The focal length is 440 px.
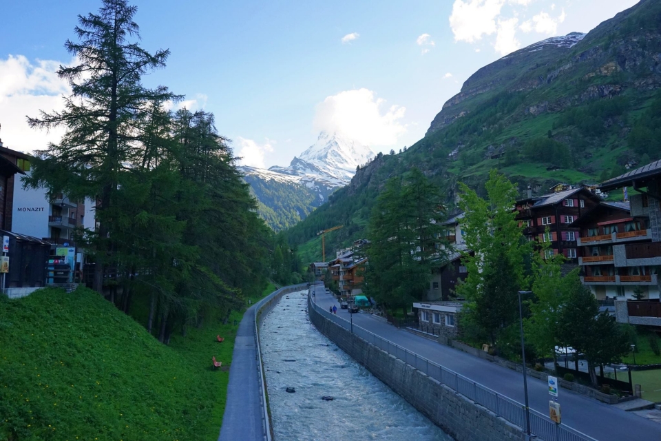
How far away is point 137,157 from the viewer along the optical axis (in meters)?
26.6

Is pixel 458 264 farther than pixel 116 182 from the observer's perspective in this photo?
Yes

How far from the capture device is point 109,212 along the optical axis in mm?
25344

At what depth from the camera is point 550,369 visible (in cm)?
2953

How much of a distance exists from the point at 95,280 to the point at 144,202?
5625 mm

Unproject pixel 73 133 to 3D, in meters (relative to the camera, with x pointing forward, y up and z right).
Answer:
(24.88, 4.92, -14.53)

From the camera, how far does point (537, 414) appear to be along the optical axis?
62.5ft

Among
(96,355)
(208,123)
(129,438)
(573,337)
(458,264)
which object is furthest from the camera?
(458,264)

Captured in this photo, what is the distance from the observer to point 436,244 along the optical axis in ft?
186

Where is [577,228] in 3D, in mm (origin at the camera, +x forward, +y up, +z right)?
(62344, -1122, 34964)

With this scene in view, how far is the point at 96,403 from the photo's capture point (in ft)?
52.6

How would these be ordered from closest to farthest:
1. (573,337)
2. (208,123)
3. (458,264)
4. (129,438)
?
1. (129,438)
2. (573,337)
3. (208,123)
4. (458,264)

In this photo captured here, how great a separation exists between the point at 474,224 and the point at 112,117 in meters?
30.3

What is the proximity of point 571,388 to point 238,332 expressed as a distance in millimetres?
37092

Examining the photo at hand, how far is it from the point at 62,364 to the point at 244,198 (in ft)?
100

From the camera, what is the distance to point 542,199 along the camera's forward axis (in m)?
68.4

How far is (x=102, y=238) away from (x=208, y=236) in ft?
35.6

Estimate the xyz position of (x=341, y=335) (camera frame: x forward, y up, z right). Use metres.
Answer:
(50.09, -13.13, 1.29)

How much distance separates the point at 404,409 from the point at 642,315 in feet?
51.9

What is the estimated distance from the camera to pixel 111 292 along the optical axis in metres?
30.6

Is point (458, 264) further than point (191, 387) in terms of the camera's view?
Yes

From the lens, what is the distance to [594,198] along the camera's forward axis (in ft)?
219

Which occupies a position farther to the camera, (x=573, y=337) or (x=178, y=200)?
(x=178, y=200)
